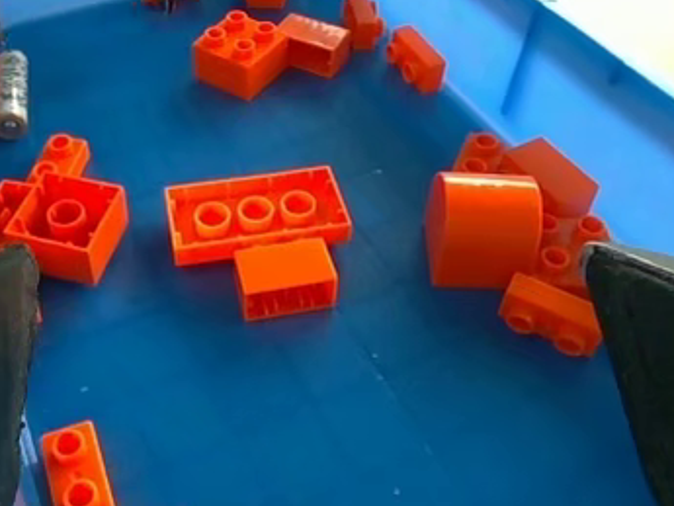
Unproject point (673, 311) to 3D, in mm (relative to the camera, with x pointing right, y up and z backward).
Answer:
(35, -6, -87)

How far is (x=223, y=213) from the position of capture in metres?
0.27

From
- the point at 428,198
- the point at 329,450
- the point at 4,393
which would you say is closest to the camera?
the point at 4,393

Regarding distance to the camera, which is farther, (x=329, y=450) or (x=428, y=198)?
(x=428, y=198)

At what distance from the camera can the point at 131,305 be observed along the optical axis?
0.811ft

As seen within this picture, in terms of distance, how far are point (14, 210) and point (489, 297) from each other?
164mm

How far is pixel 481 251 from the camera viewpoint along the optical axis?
0.25 m

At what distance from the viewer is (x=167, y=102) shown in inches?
12.41

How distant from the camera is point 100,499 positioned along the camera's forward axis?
0.20m

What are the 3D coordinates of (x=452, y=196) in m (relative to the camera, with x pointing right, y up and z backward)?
(0.036, 0.018, -0.249)

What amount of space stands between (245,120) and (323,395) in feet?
0.42

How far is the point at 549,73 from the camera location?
0.29 metres

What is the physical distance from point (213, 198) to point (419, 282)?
7.6 cm

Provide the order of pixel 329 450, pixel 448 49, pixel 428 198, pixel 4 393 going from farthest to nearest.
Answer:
pixel 448 49, pixel 428 198, pixel 329 450, pixel 4 393

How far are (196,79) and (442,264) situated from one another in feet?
0.46

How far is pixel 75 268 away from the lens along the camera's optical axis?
0.786 feet

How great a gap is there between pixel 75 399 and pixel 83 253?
0.147 ft

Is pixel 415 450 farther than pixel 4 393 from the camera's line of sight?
Yes

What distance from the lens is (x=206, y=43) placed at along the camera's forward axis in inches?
12.39

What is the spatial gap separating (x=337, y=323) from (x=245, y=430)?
1.87 inches

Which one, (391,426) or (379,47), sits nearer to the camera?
(391,426)

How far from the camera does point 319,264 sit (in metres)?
0.25

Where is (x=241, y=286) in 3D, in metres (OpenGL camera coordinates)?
(-0.030, -0.010, -0.242)
